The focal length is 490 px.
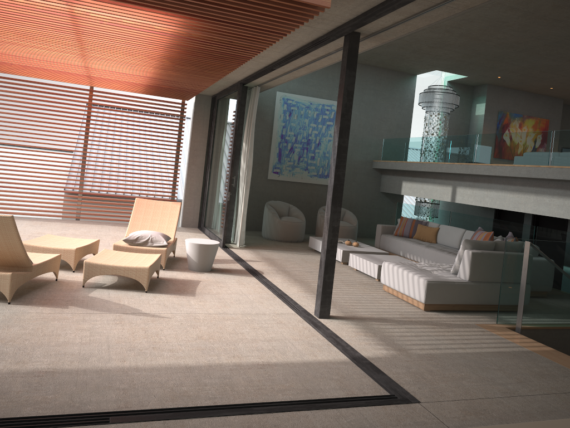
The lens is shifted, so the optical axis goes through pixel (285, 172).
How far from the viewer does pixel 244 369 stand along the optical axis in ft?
11.8

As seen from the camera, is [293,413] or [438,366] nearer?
[293,413]

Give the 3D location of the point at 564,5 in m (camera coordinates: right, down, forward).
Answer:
(4.09, -2.44, 7.20)

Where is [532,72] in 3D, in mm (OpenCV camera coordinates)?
(5661, -2279, 11230)

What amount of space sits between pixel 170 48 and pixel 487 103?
382 inches

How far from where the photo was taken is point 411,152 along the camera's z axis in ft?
36.9

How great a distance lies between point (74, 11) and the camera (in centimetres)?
474

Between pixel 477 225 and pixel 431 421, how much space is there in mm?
7414

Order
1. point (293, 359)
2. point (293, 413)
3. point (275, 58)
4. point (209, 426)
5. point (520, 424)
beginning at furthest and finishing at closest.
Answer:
point (275, 58)
point (293, 359)
point (293, 413)
point (209, 426)
point (520, 424)

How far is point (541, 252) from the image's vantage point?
545 cm

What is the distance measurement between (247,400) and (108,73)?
6554 millimetres

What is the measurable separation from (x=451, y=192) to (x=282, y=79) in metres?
4.32

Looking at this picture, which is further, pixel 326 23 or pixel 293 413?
pixel 326 23

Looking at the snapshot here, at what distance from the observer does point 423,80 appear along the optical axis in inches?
511

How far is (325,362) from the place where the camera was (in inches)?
154

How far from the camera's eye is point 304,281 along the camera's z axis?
6.65m

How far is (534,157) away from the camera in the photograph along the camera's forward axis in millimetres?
7973

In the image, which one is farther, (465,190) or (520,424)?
(465,190)

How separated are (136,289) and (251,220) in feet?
19.8

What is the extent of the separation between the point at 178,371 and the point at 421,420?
1645mm

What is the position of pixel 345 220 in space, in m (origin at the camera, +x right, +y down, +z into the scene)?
(1.35, 1.07, 10.93)

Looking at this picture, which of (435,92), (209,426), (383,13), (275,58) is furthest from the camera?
(435,92)

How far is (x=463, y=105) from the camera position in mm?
13279
